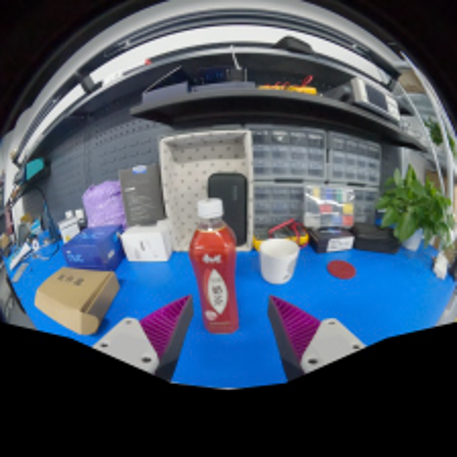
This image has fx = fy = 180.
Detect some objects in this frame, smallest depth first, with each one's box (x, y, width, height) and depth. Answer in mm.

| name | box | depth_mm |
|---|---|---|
| red juice bottle | [190, 198, 49, 137] | 205 |
| blue box | [61, 224, 63, 47] | 384 |
| red round coaster | [326, 261, 29, 19] | 401 |
| white paper cup | [259, 239, 41, 45] | 424 |
| black power bank | [208, 173, 39, 74] | 470 |
| white box | [120, 220, 51, 41] | 487 |
| clear plastic drawer cabinet | [328, 133, 54, 53] | 497 |
| dark gray box | [118, 163, 47, 63] | 512 |
| clear plastic drawer cabinet | [251, 129, 75, 51] | 516 |
| white box | [159, 131, 94, 120] | 520 |
| purple plastic bag | [82, 182, 44, 47] | 521 |

